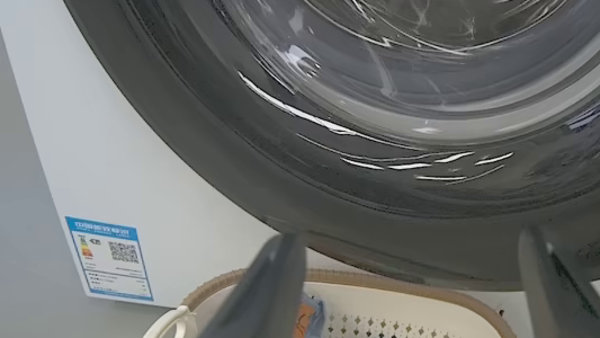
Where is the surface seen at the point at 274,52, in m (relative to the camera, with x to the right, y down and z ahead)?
(-0.017, -0.081, 0.401)

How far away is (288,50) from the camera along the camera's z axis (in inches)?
15.85

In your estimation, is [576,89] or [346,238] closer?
[576,89]

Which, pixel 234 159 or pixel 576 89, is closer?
pixel 576 89

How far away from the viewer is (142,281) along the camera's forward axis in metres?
0.579

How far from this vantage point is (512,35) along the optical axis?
1.230 feet

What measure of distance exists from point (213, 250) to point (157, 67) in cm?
19.5

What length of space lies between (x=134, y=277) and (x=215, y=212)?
0.132m

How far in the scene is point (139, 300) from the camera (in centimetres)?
60.1

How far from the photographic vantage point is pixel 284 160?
416 mm

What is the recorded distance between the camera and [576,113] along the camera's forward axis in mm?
345

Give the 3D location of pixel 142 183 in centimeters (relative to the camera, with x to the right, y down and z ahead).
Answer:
(-12.5, 1.1, 49.6)

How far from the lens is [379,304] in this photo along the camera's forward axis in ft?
1.613

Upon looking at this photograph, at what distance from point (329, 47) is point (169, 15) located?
0.108 m

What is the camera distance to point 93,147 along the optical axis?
484 millimetres

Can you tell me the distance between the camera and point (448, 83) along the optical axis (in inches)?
15.67

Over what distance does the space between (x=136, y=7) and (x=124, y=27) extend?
1.6cm

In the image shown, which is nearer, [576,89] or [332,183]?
[576,89]

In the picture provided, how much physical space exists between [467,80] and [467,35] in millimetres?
34

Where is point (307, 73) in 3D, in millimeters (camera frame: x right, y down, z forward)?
(6, -68, 405)

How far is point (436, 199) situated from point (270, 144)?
125mm
